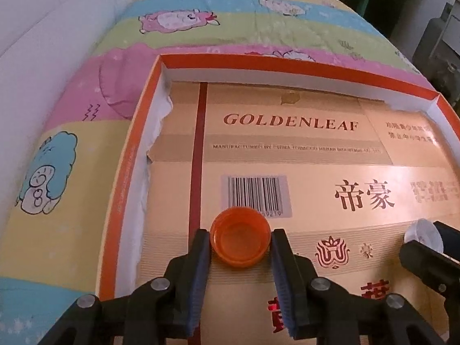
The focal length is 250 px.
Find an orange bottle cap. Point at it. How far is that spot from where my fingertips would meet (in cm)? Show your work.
Where the fingertips would meet: pixel (241, 236), depth ≈ 13.1 cm
Orange bottle cap: pixel (240, 237), depth ≈ 12.4 cm
Ahead = object depth − fingertip depth = 12.4 − 13.1 = -0.7 cm
Right of the fingertips ≈ -0.1 cm
Down from the fingertips ≈ -0.1 cm
Total distance = √(ahead² + right² + down²) = √((-0.7)² + (-0.1)² + (-0.1)²) = 0.7 cm
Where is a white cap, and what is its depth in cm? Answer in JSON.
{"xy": [424, 234], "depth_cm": 12.8}
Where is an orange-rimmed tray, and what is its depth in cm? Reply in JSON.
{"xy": [122, 181], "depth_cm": 11.8}
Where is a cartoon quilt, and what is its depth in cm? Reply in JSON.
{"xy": [57, 140], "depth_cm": 16.2}
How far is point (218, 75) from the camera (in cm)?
20.1
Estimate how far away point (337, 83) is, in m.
0.21
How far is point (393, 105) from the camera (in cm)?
22.7
